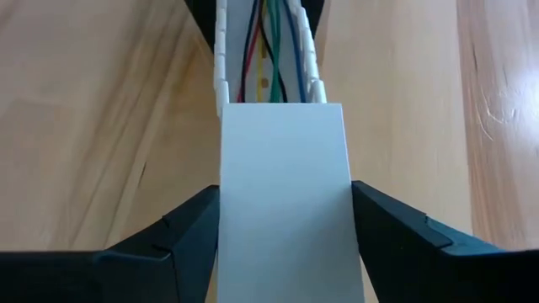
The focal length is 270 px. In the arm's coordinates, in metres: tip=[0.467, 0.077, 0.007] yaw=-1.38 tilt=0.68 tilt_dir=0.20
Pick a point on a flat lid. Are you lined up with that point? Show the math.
Flat lid: at (285, 185)
Where the gripper would land if lowered straight down: (295, 198)
Offset right in the picture ≈ -0.005 m
Offset up in the picture ≈ 0.003 m
Picture right, in the arm's axes = (cos(yaw), sin(yaw)) = (cos(-1.38), sin(-1.38)) = (0.190, -0.982)
Picture up, in the arm's axes = (-sin(yaw), cos(yaw)) = (0.982, 0.190)
Move = offset right * picture right + offset up * picture up = -0.005 * (0.190, -0.982) + 0.003 * (0.982, 0.190) = (0.002, 0.005) m
New position = tip + move = (0.467, 0.077) + (0.002, 0.005) = (0.469, 0.082) m
Distance to move = sqrt(0.002^2 + 0.005^2) = 0.005 m
Lined up (within 0.02 m)? 0.005 < 0.02, so yes
